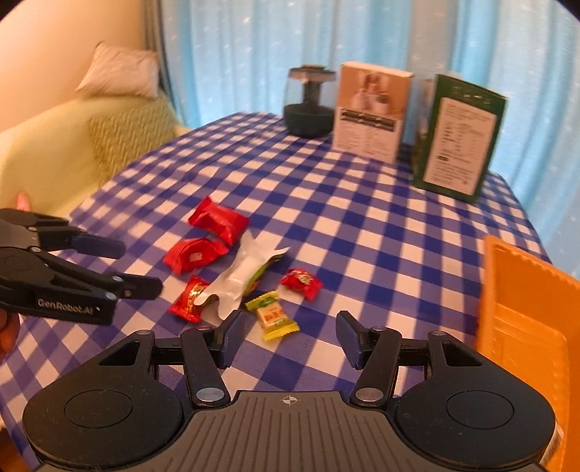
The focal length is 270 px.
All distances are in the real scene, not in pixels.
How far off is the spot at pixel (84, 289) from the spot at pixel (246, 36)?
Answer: 1081 millimetres
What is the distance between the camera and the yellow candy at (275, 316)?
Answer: 233 millimetres
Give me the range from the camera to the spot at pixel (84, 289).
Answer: 121 millimetres
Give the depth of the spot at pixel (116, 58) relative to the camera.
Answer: 931 millimetres
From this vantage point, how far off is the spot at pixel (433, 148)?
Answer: 378 millimetres
